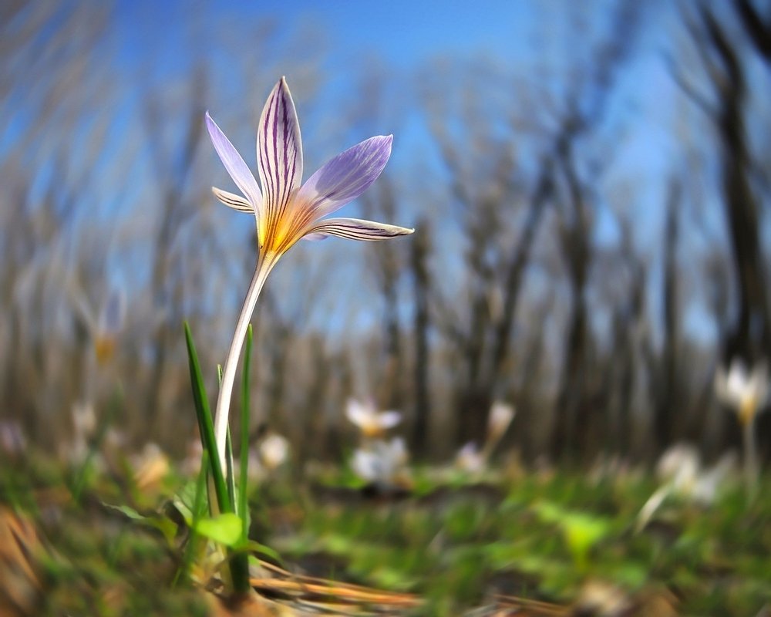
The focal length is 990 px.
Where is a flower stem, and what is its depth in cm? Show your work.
Position in the image: (236, 354)
Opposite edges: (222, 466), (260, 255)
Span in pixels = sqrt((260 - 222)^2 + (466 - 255)^2) = 214 px
Real span: about 5.1 cm
Distance = focal length * real span / span in pixels = 990 * 5.1 / 214 = 23.6 cm
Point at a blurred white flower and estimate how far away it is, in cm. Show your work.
Position in the image: (685, 480)
Opposite edges: (638, 515), (733, 453)
Span in pixels = sqrt((733 - 638)^2 + (515 - 453)^2) = 113 px
Real span: about 5.6 cm
Distance = focal length * real span / span in pixels = 990 * 5.6 / 113 = 49.1 cm
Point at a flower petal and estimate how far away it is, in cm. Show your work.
Position in the image: (278, 151)
Opposite edges: (277, 219), (281, 77)
Span in pixels = sqrt((281 - 277)^2 + (219 - 77)^2) = 142 px
Real span: about 3.4 cm
Distance = focal length * real span / span in pixels = 990 * 3.4 / 142 = 23.7 cm
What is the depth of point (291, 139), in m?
0.235
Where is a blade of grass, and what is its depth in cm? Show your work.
Position in the image: (214, 460)
Opposite edges: (184, 324), (244, 592)
Span in pixels = sqrt((244 - 184)^2 + (592 - 324)^2) = 275 px
Real span: about 6.3 cm
Distance = focal length * real span / span in pixels = 990 * 6.3 / 275 = 22.7 cm
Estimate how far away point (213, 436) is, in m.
0.228
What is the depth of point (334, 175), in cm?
23.3
